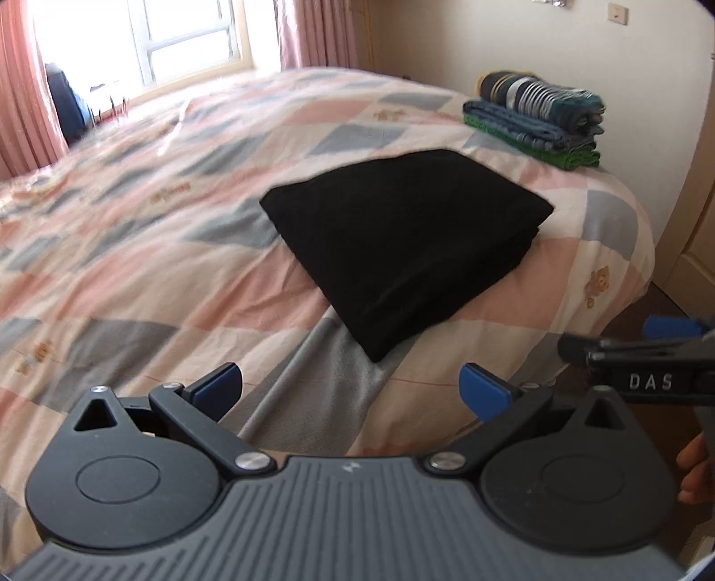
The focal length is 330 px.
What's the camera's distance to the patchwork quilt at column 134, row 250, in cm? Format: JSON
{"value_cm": 39.1}

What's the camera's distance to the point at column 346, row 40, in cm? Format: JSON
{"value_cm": 178.3}

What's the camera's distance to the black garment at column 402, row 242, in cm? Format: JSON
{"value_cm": 30.7}

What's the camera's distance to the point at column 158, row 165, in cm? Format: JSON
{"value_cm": 65.3}

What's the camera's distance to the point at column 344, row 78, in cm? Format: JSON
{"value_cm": 104.1}

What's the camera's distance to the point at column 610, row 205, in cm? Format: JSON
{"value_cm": 39.1}

